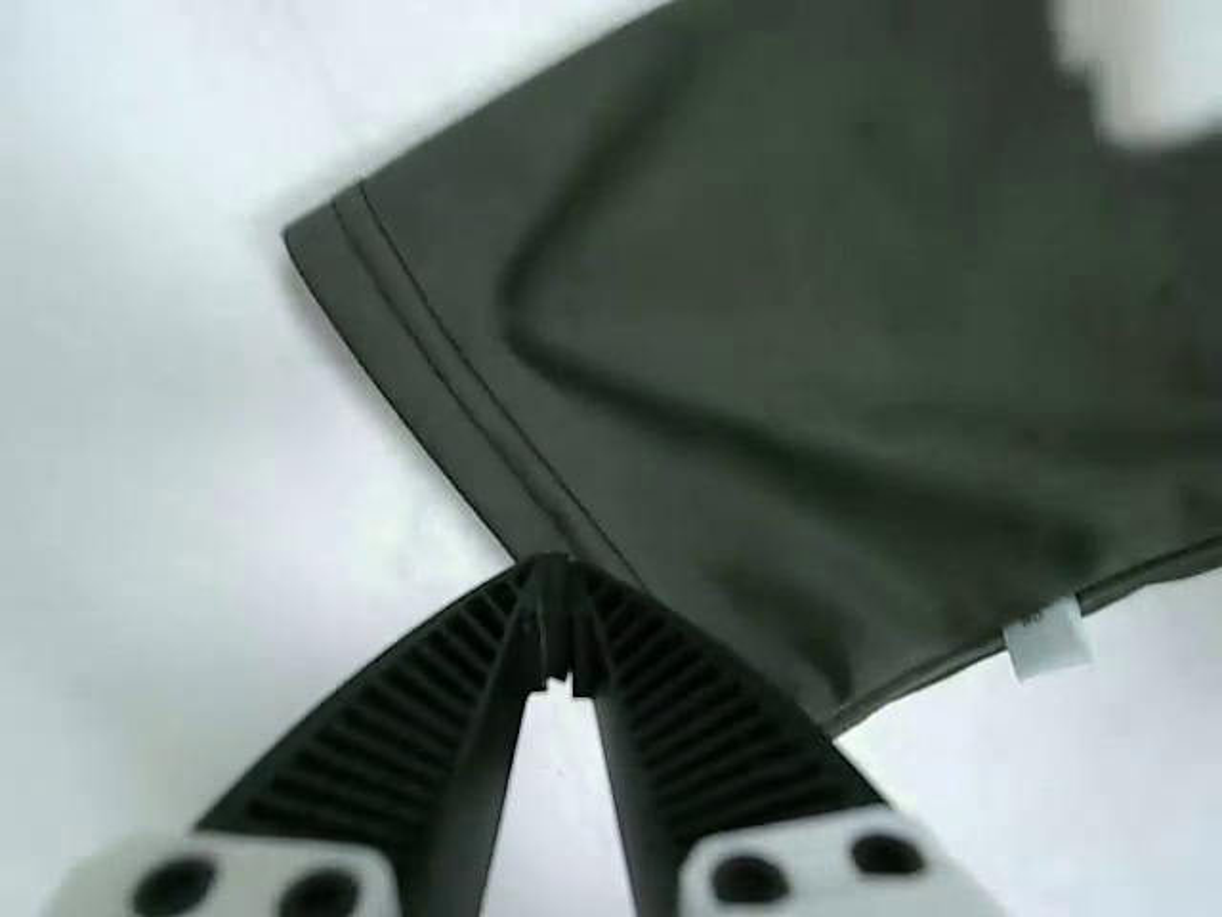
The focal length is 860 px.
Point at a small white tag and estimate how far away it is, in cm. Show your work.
Position in the image: (1045, 640)
Edges: (1008, 648), (1082, 628)
Size in the image = sqrt((1082 - 1008)**2 + (648 - 628)**2) = 77 px
True size ~ 1.7 cm
Depth = focal length * true size / size in the image = 860 * 1.7 / 77 = 19.0 cm
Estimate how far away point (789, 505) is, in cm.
19.4
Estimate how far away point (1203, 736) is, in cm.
20.7
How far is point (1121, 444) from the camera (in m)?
0.19
